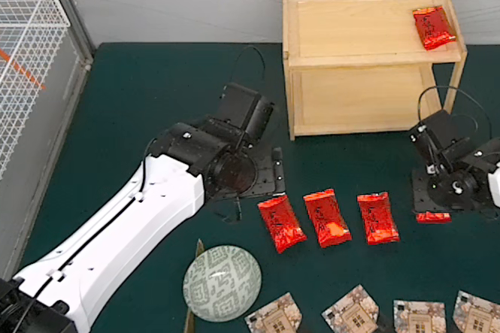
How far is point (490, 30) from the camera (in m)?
1.22
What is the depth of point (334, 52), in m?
0.94
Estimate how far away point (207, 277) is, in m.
0.88
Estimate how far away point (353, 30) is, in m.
0.99
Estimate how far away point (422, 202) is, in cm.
83.0
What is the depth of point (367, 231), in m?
0.94
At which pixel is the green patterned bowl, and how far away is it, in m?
(221, 284), 0.883 m
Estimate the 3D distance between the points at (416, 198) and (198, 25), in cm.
64.1
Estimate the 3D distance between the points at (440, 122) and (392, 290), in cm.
31.7
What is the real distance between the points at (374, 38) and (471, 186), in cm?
37.8
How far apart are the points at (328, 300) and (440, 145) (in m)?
0.33
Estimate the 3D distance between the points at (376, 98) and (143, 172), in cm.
65.0
